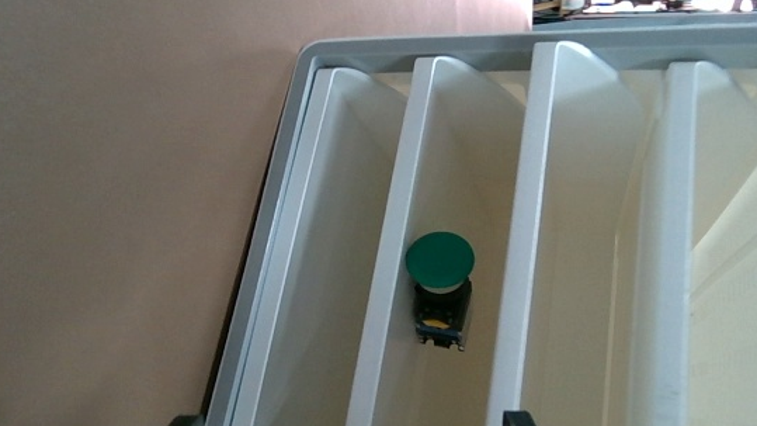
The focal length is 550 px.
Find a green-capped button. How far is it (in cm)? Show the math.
Pixel: (440, 257)
Edges: (406, 261), (474, 261)
Size in pixels = 474 − 406 = 68 px
True size ≈ 3.7 cm
Depth = focal length × true size ÷ size in pixels = 550 × 3.7 ÷ 68 = 29.9 cm
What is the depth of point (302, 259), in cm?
31.1
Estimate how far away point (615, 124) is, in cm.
32.0
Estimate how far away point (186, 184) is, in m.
0.26
